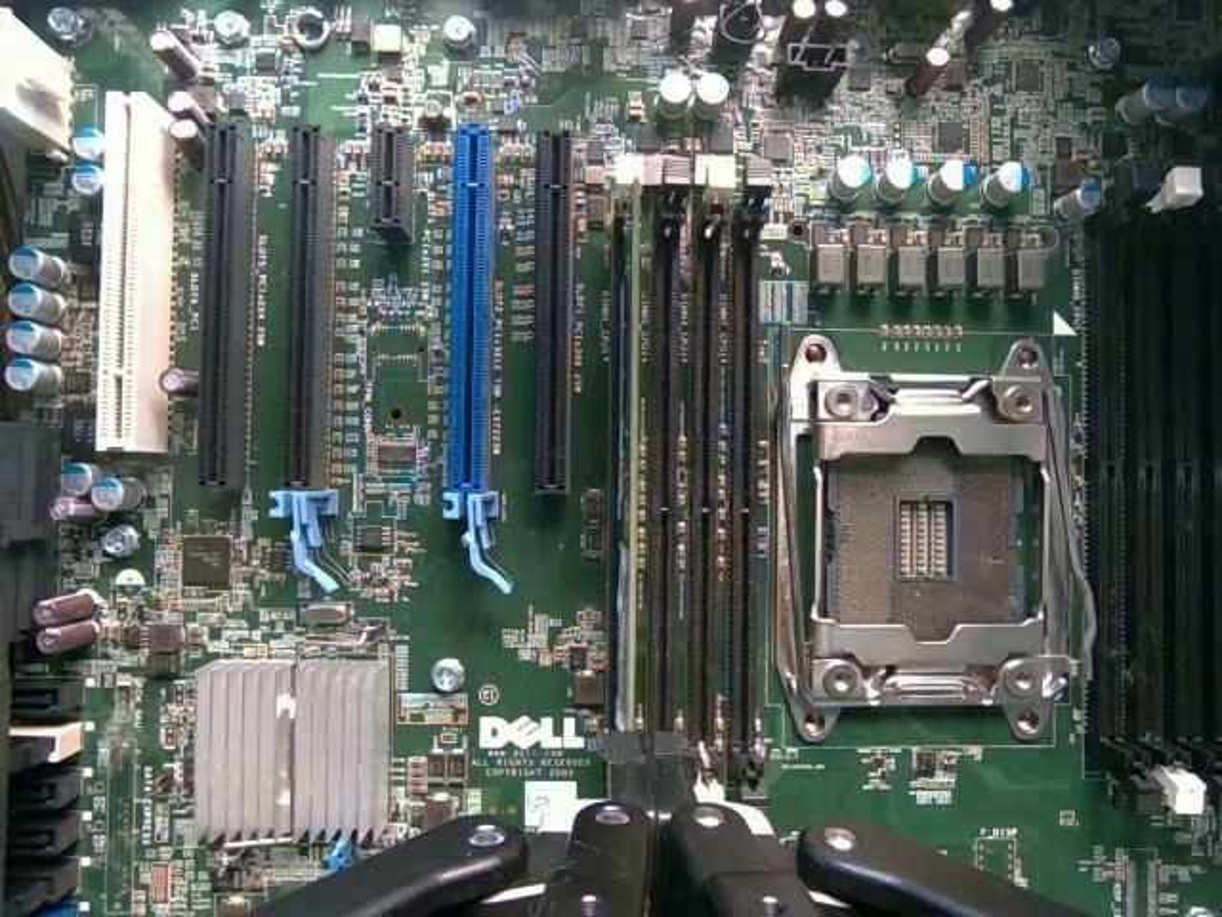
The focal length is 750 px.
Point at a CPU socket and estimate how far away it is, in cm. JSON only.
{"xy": [925, 535], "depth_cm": 19.4}
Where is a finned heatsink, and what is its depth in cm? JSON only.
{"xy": [293, 746], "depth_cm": 18.3}
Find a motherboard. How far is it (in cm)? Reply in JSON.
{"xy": [413, 325], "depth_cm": 19.4}
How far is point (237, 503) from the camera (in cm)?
19.1
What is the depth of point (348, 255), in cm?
19.4
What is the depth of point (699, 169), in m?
0.19
